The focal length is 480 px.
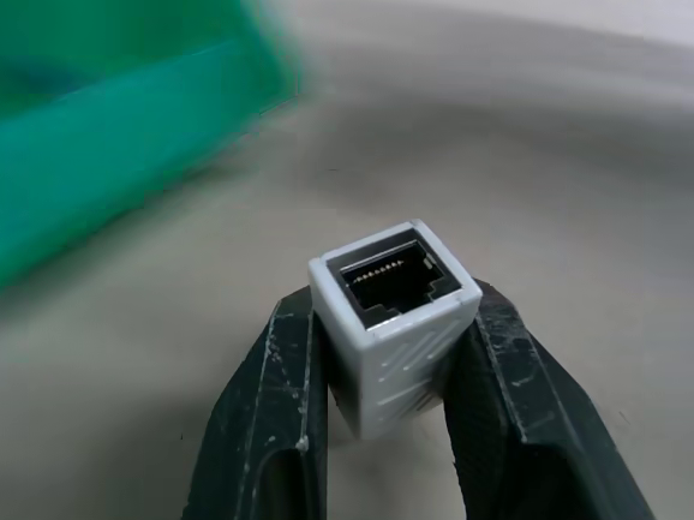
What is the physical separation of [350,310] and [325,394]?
0.016 meters

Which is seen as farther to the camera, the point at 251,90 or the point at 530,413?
the point at 251,90

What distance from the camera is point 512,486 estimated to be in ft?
0.199

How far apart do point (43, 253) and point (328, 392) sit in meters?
0.083

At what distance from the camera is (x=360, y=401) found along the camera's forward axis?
0.246ft

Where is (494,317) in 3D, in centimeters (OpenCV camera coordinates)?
(2.3, 0.9, 7.6)

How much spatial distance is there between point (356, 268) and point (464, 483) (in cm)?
3.7

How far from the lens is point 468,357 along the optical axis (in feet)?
0.237

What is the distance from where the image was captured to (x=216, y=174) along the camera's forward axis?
0.524 feet

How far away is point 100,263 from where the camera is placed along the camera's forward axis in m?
0.125

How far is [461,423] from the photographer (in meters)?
0.074

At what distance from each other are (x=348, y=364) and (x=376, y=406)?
0.012 metres

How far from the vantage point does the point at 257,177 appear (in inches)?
6.27

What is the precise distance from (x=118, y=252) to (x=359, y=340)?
0.300 feet

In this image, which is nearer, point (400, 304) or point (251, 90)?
point (400, 304)

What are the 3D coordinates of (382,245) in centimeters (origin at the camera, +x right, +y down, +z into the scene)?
(0.6, -0.2, 7.7)

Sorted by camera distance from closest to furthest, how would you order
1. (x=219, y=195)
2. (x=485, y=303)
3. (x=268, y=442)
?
(x=268, y=442) < (x=485, y=303) < (x=219, y=195)

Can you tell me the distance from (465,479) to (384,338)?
2.7 centimetres

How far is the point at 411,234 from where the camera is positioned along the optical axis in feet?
0.257

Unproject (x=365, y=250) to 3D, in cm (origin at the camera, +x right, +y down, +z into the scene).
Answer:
(0.3, -0.2, 7.7)

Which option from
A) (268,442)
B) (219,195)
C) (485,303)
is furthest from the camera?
(219,195)

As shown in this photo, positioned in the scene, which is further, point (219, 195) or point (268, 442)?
point (219, 195)

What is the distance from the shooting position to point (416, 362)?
0.073 metres
